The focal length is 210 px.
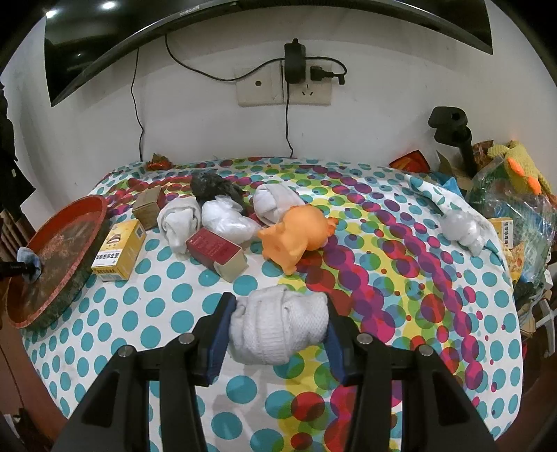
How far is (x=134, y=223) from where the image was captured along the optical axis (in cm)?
25.2

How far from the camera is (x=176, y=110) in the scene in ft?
1.187

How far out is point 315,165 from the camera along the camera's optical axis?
15.18 inches

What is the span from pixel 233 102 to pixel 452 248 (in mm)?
443

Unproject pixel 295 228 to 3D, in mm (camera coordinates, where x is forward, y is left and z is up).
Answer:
(200, -19, 11)

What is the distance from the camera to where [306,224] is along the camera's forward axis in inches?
8.18

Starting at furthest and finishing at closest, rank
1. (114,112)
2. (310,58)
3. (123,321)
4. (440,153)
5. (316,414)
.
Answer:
(114,112), (440,153), (310,58), (123,321), (316,414)

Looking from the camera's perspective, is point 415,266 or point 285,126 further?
point 285,126

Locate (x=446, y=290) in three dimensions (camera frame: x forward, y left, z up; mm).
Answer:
(177, -193, -56)

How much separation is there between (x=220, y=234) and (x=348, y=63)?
13.86 inches

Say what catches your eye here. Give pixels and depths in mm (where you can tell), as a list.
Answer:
- brown box (148, 207): 261 mm
- rolled white sock (275, 316): 94 mm
- yellow box (118, 250): 215 mm
- red box (216, 250): 208 mm
- blue sock (25, 254)
- dotted tablecloth (174, 278): 220 mm

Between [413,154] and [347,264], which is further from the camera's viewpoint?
[413,154]

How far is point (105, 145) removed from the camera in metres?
0.430

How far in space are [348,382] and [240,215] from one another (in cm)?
20.5

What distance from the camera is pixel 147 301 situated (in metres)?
0.198

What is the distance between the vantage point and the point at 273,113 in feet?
1.155

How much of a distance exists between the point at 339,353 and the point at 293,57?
1.207 ft

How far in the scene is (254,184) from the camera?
346 millimetres
